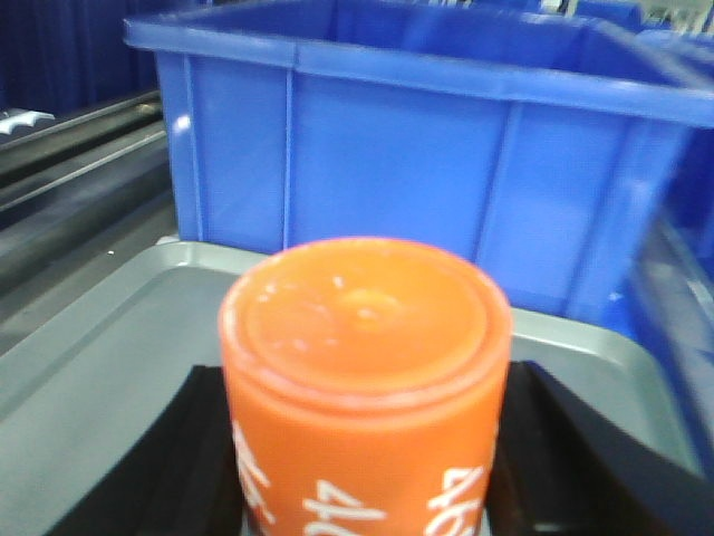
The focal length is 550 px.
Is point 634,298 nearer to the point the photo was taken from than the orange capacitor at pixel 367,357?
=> No.
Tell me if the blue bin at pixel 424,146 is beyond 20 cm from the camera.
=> Yes.
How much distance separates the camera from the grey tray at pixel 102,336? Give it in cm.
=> Maybe 33.3 cm.
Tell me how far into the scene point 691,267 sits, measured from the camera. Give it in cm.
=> The depth is 49.7 cm.
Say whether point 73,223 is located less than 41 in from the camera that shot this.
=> Yes.
